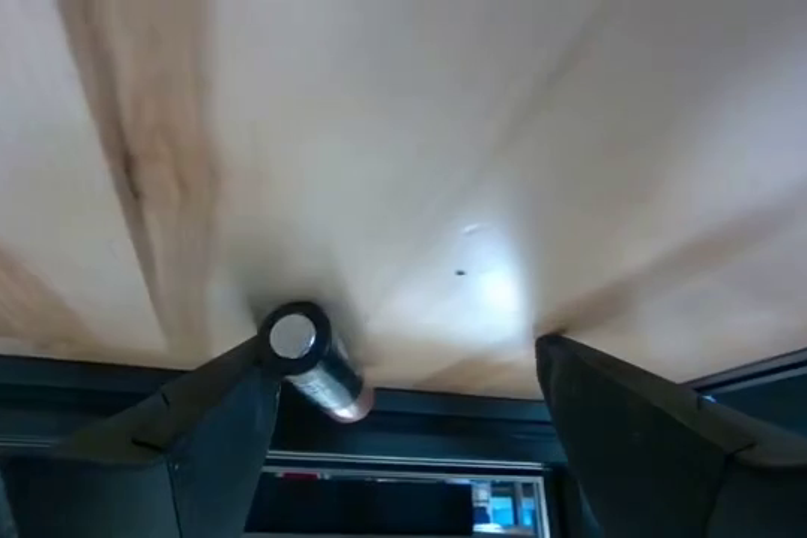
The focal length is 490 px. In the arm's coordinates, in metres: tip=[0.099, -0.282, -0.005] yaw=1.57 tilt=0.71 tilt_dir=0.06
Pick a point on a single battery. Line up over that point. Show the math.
Single battery: pixel (313, 359)
Spot straight below the gripper: (410, 327)
Error right in the image: about -0.021 m
Error up in the image: about 0.014 m, ignoring height (the point only appears below the landing spot because of the viewpoint)
Image right, in the arm's axes = (cos(yaw), sin(yaw)) = (cos(1.57), sin(1.57)) = (0.001, 1.000)
Image up, in the arm's axes = (-sin(yaw), cos(yaw)) = (-1.000, 0.001)
Move = error right * image right + error up * image up = -0.021 * (0.001, 1.000) + 0.014 * (-1.000, 0.001) = (-0.014, -0.021) m
Goal = tip + move = (0.099, -0.282) + (-0.014, -0.021) = (0.085, -0.303) m
Distance to move = sqrt((-0.014)^2 + (-0.021)^2) = 0.025 m
Lined up already (within 0.02 m)? 0.025 >= 0.02, so no
